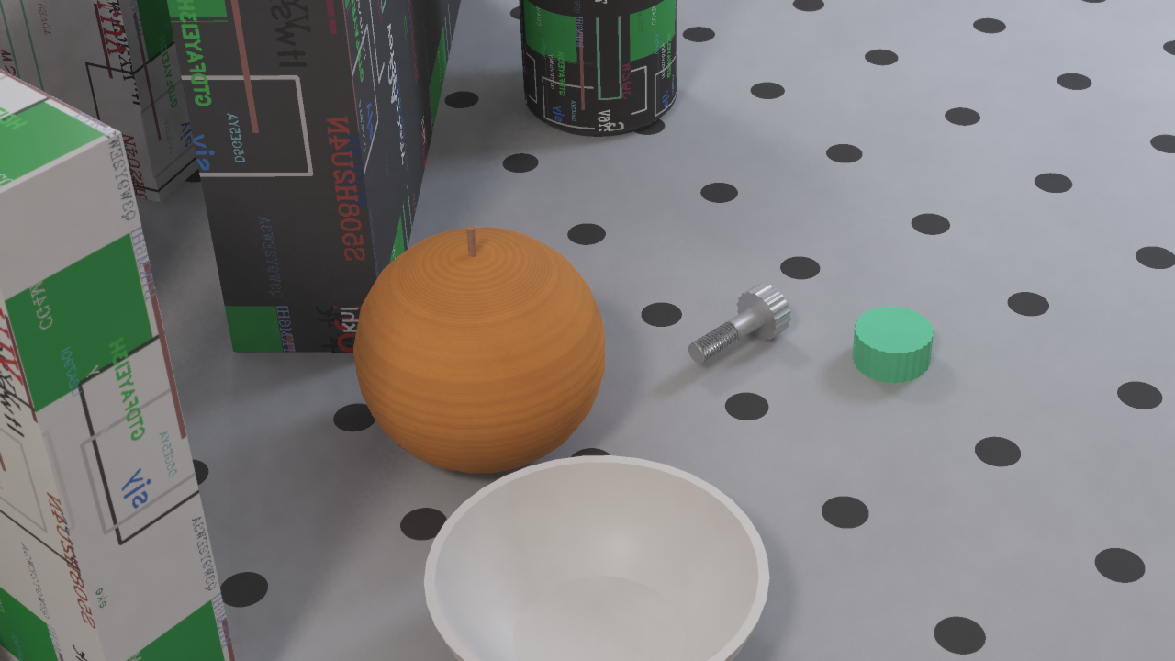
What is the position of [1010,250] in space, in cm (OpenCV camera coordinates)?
(16.1, -3.1, 67.5)

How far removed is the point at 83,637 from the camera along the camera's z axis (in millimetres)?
453

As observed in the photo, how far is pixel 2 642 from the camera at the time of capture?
19.77 inches

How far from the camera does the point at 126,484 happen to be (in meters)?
0.432

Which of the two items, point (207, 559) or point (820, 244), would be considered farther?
point (820, 244)

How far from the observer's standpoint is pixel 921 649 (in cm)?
51.6

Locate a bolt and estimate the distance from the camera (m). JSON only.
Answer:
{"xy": [752, 319], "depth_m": 0.624}

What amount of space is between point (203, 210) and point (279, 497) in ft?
0.586

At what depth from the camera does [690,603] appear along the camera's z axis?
52.4 centimetres

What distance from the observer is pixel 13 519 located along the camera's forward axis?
0.446 meters

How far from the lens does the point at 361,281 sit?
2.019ft

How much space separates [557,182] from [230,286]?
0.159 meters

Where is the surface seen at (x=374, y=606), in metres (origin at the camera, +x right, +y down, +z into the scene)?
(-0.064, 0.083, 0.536)

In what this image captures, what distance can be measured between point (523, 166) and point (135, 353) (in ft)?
1.092

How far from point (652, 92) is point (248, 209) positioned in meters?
0.209

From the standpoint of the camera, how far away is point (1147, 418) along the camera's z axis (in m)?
0.595

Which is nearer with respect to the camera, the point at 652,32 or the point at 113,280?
the point at 113,280

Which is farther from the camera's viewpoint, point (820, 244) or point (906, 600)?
point (820, 244)
